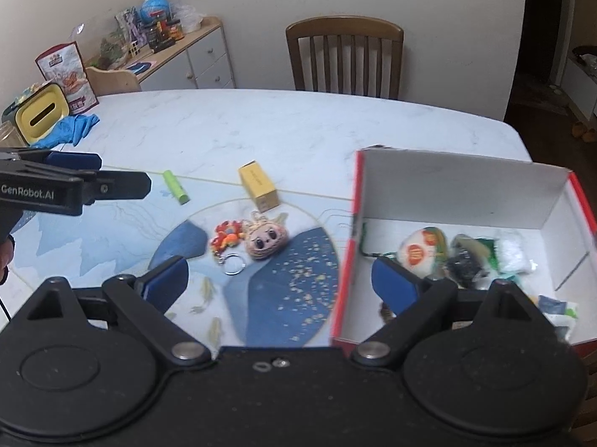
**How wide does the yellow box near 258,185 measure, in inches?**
around 1.4 in

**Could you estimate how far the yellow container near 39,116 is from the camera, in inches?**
around 26.7 in

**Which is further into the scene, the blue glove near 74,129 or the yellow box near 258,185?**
the blue glove

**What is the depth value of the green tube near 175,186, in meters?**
around 0.471 m

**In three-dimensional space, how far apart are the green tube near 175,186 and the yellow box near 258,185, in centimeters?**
around 14.3 cm

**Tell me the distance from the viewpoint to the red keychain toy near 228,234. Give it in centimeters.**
around 39.4 cm

